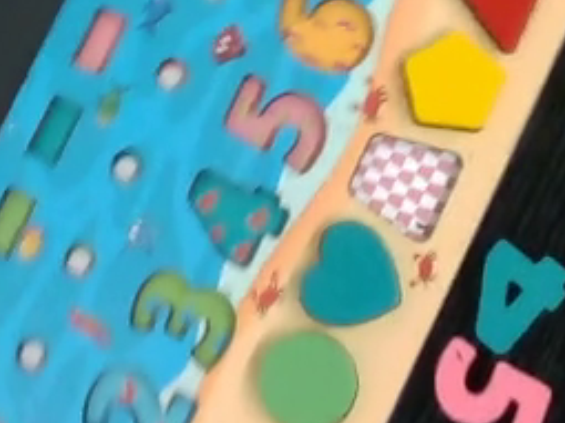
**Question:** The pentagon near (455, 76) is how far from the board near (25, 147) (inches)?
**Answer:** 6.6 in

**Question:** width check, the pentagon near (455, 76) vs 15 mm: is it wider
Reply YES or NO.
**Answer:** YES

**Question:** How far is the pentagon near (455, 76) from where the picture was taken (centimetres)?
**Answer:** Roughly 47.9 cm from the viewpoint.

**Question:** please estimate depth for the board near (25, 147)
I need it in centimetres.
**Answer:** I'd say 51.5 cm.

